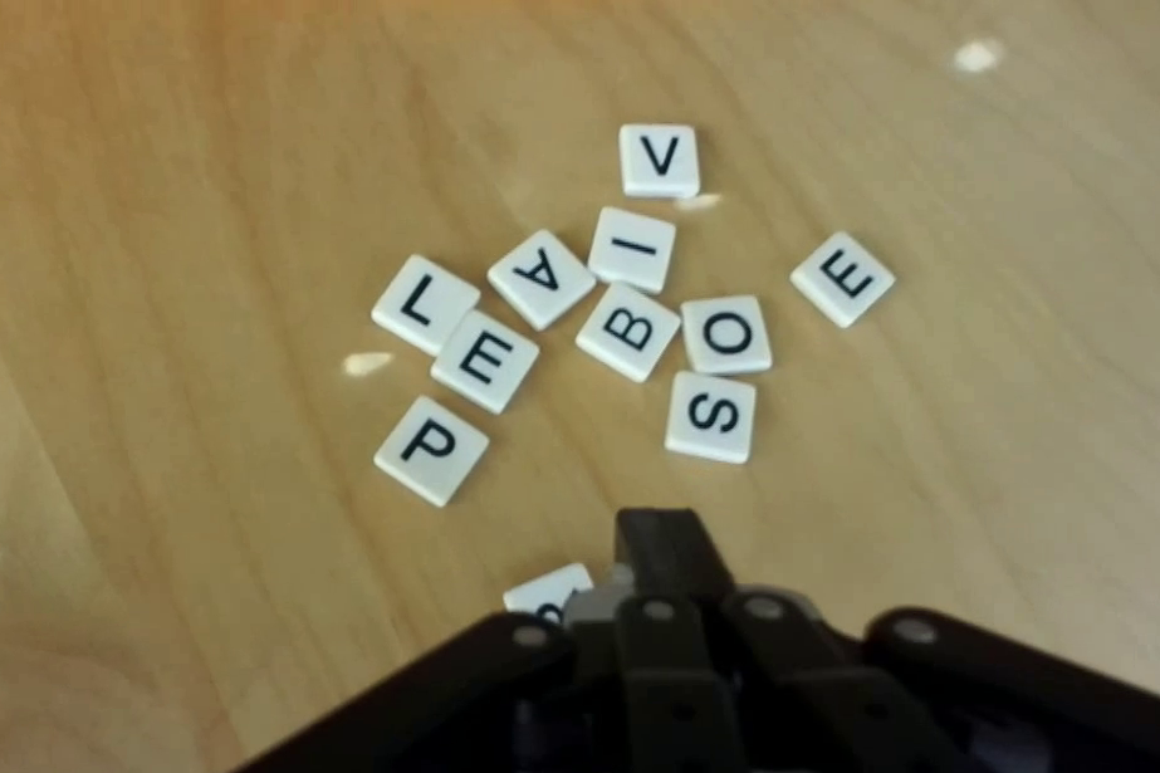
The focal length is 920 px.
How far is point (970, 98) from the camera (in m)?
0.24
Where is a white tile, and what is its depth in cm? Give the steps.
Pixel: (840, 278)
Opposite edges: (815, 251), (869, 306)
Span in pixels = sqrt((869 - 815)^2 + (306 - 251)^2) = 77 px
Physical span: about 1.8 cm
Depth = focal length * physical span / span in pixels = 920 * 1.8 / 77 = 21.5 cm
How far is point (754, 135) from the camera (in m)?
0.24
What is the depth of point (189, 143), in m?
0.22
